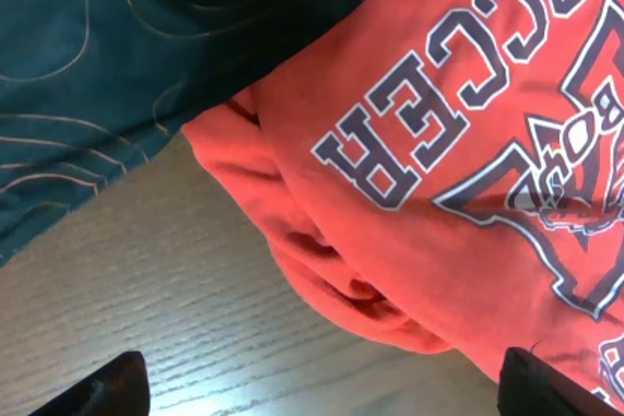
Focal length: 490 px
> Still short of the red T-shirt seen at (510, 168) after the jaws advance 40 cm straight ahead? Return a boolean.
False
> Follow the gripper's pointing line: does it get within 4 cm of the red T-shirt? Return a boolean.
False
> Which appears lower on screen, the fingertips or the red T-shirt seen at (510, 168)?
The fingertips
